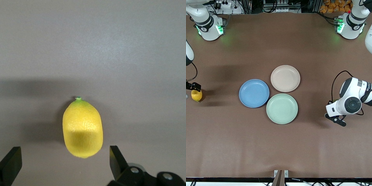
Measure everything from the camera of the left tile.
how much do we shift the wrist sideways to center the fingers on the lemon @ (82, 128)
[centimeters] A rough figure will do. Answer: right 2 cm
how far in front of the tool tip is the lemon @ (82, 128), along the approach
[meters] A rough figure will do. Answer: approximately 0.03 m
